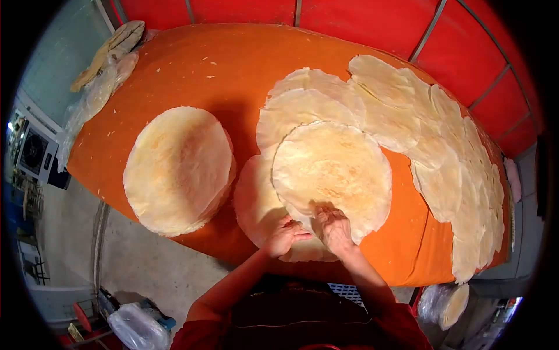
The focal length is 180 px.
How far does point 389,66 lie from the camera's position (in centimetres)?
71.7

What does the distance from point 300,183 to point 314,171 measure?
0.057 m

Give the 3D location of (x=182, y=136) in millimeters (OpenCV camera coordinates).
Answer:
(-290, -123, 489)

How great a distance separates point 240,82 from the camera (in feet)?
2.059

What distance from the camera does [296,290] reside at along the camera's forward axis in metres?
0.346

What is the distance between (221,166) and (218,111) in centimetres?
24.7

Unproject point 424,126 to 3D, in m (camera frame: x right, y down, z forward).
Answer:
(0.692, -0.232, 0.599)

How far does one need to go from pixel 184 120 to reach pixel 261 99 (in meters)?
0.276

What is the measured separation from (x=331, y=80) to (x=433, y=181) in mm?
602

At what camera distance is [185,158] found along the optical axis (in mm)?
470

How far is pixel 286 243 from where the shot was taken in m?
0.365

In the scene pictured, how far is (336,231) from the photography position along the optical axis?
35.1 centimetres

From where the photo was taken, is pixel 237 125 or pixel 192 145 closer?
pixel 192 145

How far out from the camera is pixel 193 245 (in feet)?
1.440

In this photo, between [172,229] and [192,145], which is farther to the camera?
[192,145]

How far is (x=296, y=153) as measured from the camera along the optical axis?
51.2 cm

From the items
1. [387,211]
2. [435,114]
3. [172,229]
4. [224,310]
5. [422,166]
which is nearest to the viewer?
[224,310]

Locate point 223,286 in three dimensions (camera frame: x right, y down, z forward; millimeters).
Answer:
(-101, 208, 280)

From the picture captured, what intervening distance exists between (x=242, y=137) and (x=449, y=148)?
3.212 feet

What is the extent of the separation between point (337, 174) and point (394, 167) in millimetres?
235

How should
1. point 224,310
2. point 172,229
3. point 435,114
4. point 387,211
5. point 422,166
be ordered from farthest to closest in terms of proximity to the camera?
1. point 435,114
2. point 422,166
3. point 387,211
4. point 172,229
5. point 224,310

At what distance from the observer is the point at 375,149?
0.542 m
